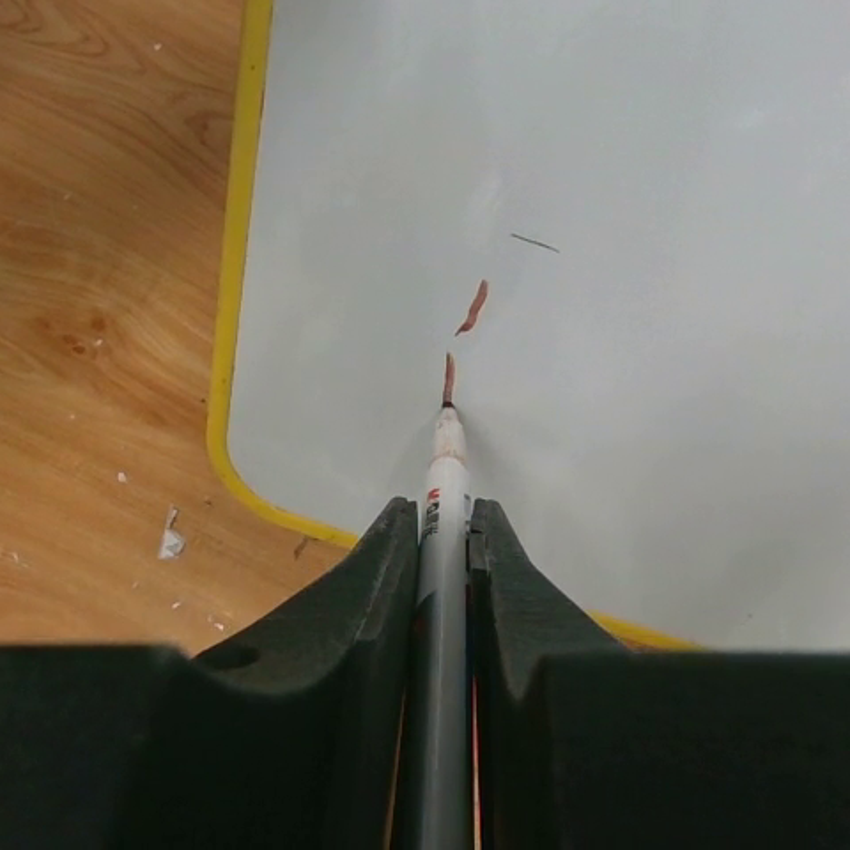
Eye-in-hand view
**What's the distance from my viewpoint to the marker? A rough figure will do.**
About 86 mm

